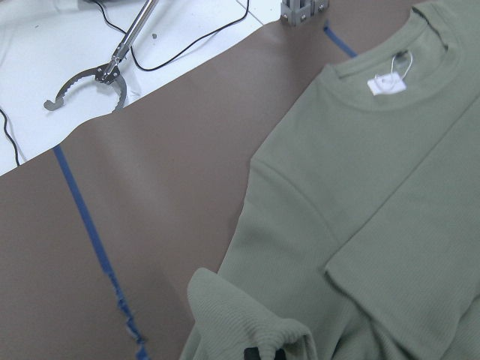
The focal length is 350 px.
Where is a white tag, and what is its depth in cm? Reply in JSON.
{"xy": [388, 84], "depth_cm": 44.2}
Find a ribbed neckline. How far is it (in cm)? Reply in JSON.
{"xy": [424, 14], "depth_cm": 48.6}
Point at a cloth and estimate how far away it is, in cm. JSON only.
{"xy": [354, 249], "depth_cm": 35.0}
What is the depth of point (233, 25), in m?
0.686
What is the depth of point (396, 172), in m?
0.386
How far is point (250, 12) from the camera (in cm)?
69.8
